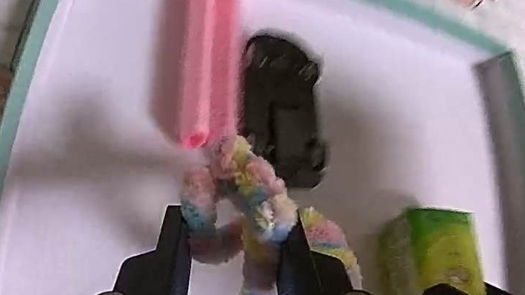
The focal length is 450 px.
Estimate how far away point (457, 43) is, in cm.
27.4
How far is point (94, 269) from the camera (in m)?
0.158
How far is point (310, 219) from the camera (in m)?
0.130
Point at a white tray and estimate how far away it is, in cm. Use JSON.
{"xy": [89, 165], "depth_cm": 17.5}
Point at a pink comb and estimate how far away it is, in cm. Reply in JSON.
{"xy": [211, 54], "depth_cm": 19.2}
